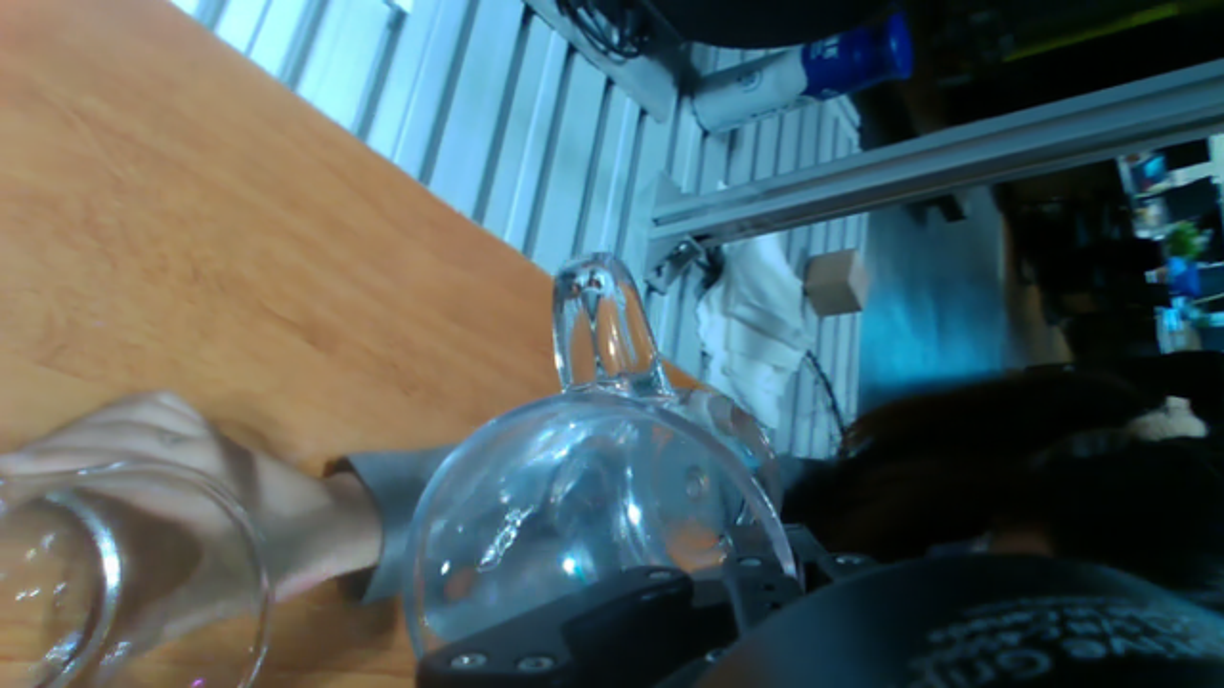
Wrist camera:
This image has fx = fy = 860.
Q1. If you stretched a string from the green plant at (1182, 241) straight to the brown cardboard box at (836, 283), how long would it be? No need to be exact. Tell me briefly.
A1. About 389 cm apart.

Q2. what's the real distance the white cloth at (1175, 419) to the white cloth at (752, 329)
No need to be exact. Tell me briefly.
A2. Around 33 cm.

